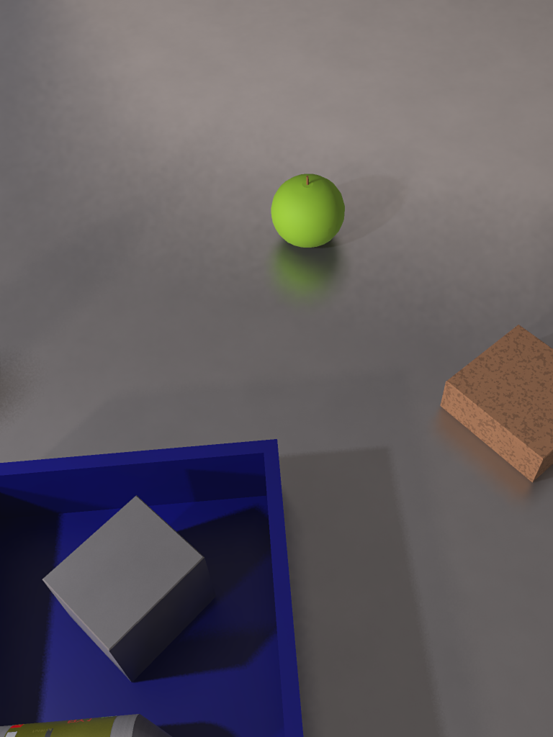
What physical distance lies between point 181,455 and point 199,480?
0.121 ft

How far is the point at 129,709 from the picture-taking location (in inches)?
22.00

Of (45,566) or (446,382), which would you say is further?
(446,382)

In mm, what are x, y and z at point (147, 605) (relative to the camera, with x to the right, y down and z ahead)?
(-88, 162, 524)

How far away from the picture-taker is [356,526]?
2.101 ft

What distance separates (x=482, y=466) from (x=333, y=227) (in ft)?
0.96

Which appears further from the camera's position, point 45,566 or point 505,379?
point 505,379

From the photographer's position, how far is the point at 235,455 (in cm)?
60.0

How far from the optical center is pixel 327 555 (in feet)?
2.05

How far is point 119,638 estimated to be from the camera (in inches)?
20.12

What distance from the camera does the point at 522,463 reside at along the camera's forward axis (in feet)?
2.14

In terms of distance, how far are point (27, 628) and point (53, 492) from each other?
0.11 meters

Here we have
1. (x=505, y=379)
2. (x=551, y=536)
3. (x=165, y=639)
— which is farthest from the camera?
(x=505, y=379)

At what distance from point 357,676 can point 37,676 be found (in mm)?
240

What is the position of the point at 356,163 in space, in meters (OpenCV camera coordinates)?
(0.096, -0.247, 0.922)

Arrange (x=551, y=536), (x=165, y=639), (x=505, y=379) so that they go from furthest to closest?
1. (x=505, y=379)
2. (x=551, y=536)
3. (x=165, y=639)

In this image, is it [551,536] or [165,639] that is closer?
[165,639]

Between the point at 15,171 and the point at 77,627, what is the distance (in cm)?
58.6

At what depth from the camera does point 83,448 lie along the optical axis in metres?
0.70

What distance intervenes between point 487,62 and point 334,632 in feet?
2.63

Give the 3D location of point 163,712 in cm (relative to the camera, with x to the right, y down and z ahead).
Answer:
(-8.2, 25.0, 55.7)

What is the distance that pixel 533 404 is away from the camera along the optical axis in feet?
2.16

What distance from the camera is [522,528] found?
2.076 ft
